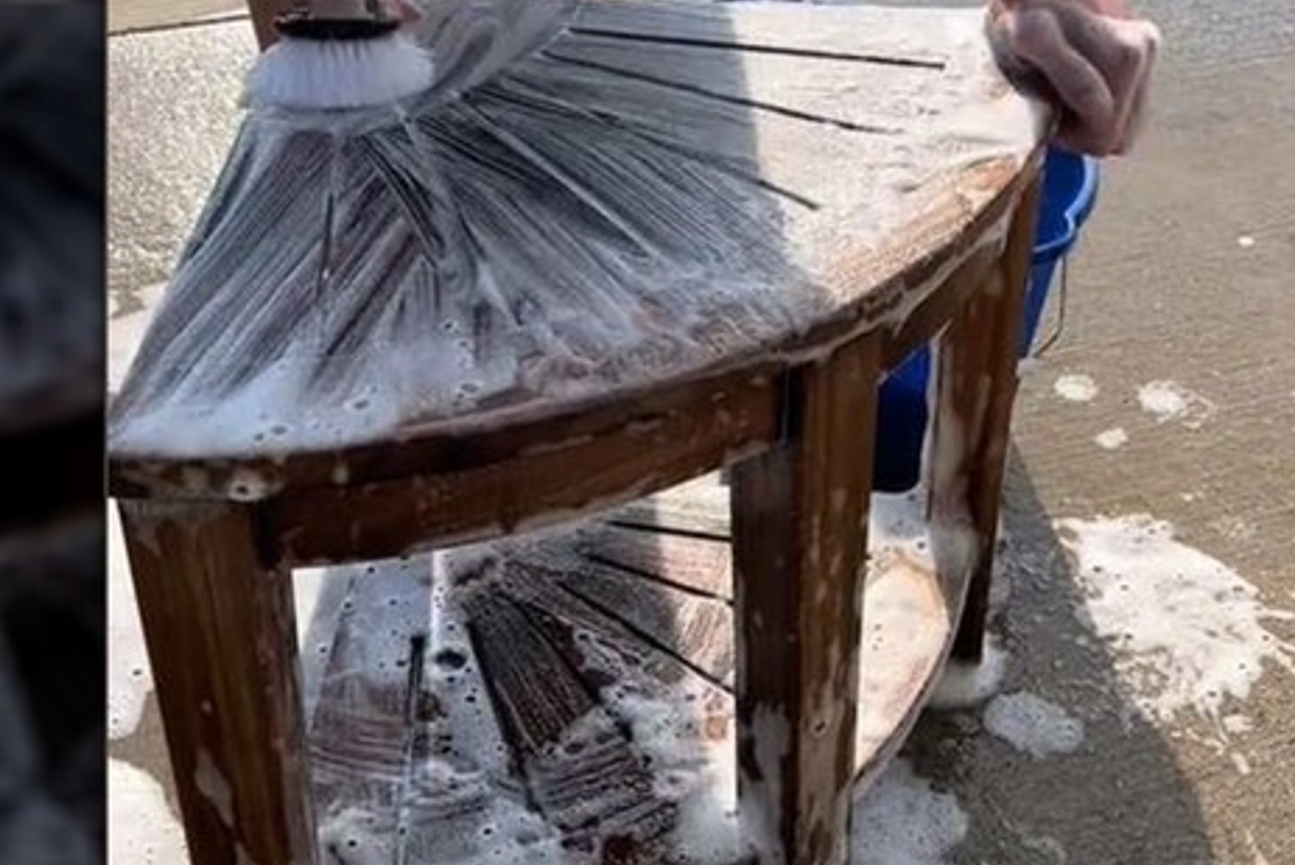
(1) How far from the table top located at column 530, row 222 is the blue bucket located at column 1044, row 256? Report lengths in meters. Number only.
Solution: 0.56
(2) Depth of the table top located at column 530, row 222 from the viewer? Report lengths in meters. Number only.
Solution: 1.63
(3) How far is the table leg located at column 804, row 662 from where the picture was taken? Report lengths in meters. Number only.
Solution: 1.68
